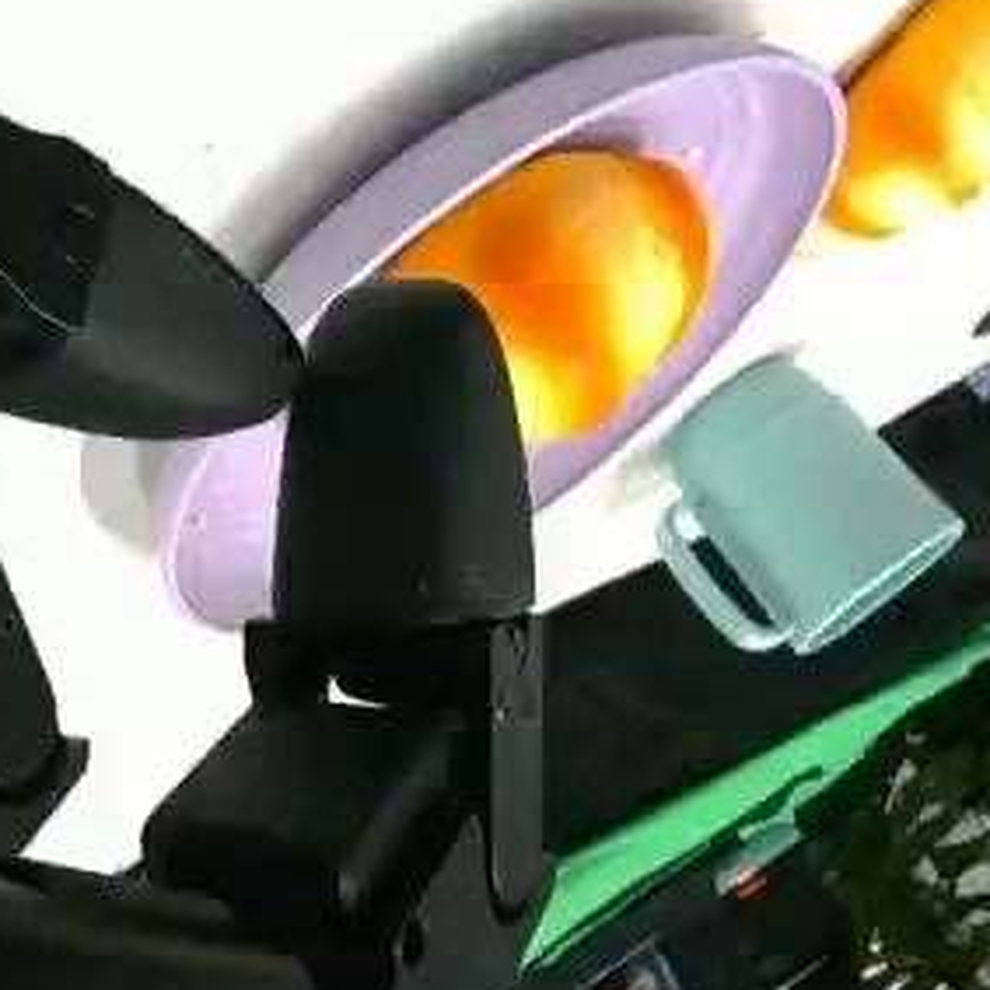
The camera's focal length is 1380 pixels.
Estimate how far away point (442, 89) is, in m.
0.263
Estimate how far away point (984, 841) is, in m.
4.122
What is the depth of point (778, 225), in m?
0.360
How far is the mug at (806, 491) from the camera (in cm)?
53.5
